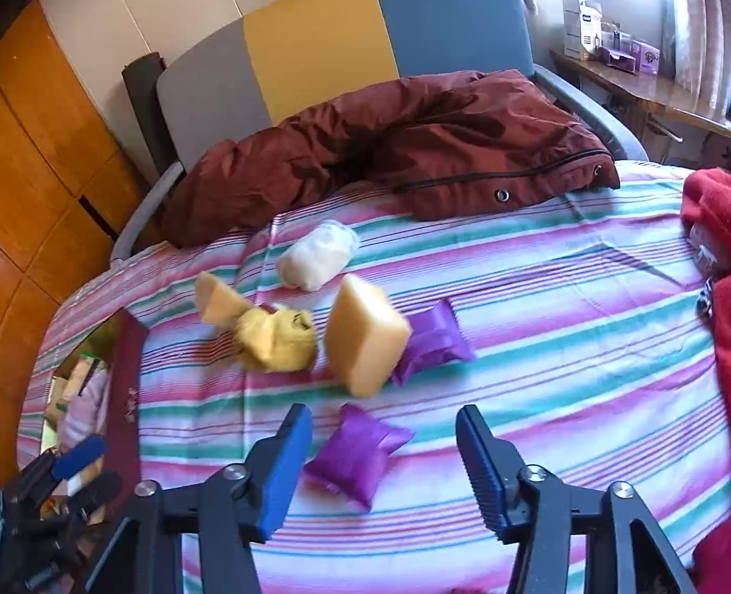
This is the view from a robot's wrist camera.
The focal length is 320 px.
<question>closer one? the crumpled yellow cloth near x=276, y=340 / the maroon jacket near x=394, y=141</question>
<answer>I'd say the crumpled yellow cloth.</answer>
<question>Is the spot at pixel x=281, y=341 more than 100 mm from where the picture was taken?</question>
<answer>Yep.</answer>
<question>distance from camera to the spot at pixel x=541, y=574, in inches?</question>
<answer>Estimated at 1.4 in.</answer>
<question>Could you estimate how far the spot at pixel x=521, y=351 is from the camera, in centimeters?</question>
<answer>22.2 cm or so.</answer>
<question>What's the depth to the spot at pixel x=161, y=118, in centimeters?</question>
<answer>Close to 83.0 cm.</answer>
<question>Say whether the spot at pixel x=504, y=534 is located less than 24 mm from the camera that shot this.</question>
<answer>Nope.</answer>
